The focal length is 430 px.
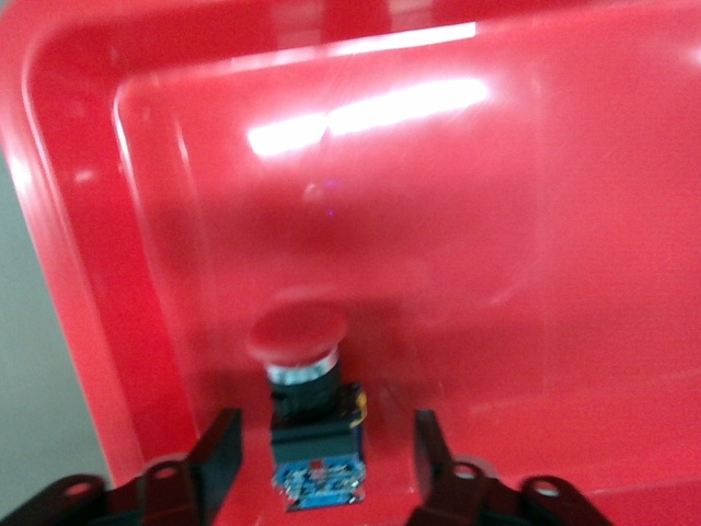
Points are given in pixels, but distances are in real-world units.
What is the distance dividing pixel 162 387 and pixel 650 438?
220 mm

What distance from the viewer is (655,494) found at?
199 millimetres

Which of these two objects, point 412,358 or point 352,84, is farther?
point 412,358

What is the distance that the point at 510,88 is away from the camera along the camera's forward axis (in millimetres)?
161

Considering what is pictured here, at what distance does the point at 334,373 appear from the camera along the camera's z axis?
0.15 metres

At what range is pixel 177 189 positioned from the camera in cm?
16.5

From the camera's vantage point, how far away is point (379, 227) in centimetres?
17.1

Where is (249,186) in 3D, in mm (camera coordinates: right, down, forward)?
(-41, -32, 166)

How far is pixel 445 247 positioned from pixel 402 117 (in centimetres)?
5.4

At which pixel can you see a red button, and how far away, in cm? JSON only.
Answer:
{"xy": [309, 411], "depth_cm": 15.4}

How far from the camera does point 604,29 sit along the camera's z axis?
0.16 meters

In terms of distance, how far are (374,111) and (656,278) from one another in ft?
0.46

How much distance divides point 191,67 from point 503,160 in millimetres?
124

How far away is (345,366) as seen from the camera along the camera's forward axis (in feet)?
0.60

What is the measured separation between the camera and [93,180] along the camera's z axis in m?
0.15

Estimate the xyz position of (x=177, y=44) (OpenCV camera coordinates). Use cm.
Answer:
(-6.2, -7.8, 14.8)

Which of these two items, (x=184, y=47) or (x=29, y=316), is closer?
(x=184, y=47)

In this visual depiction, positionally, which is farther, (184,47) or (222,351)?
(222,351)
